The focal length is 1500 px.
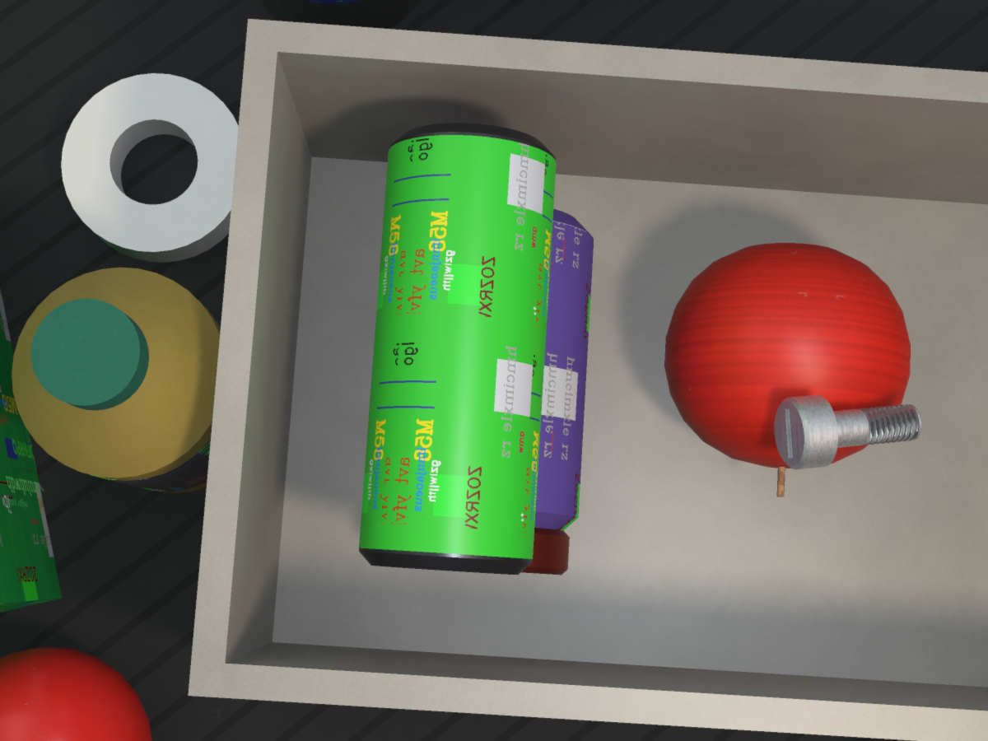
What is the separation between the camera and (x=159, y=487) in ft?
1.680

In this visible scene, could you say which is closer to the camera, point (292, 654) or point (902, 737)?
point (902, 737)

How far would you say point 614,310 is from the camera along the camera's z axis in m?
0.562

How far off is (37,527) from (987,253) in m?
0.366

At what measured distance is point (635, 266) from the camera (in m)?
0.564

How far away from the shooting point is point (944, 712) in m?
0.431

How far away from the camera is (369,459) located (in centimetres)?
45.2

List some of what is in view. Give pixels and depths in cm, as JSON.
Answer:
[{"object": "bottle", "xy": [121, 379], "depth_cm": 41.4}]

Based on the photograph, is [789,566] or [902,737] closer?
[902,737]

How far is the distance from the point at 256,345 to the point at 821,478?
0.226m

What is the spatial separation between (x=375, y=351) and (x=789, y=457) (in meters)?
0.134

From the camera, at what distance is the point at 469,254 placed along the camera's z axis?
443 mm

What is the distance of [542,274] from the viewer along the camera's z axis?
458mm

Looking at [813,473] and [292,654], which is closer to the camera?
[292,654]

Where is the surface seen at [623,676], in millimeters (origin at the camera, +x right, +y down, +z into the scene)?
(41, 98, 479)

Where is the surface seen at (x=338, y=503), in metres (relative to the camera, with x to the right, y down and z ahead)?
(-0.057, 0.049, 0.549)

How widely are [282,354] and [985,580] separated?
0.886ft

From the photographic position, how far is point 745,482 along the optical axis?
0.555 metres
